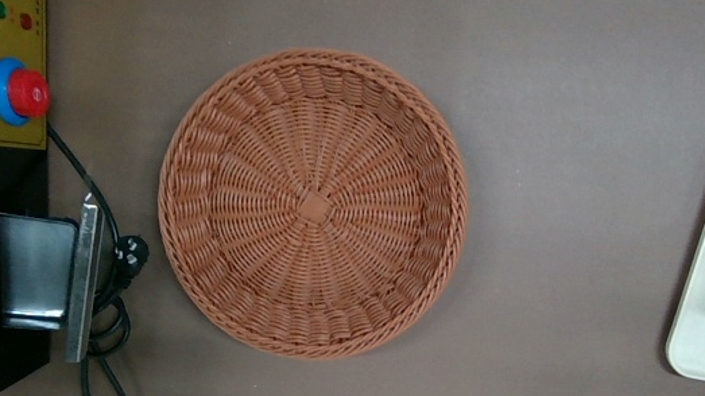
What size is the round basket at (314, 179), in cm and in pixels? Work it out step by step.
True size ≈ 28.9 cm
Opposite edges: (159, 204), (467, 204)
Size in the image = 467 − 159 = 308 px
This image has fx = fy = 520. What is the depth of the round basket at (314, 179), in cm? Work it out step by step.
Distance = focal length × true size / size in the image = 520 × 28.9 / 308 = 48.8 cm
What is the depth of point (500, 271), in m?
0.556
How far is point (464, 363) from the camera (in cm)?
57.3
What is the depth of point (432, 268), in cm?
51.0
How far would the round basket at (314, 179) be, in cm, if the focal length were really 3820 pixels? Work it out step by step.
Distance = focal length × true size / size in the image = 3820 × 28.9 / 308 = 358.4 cm
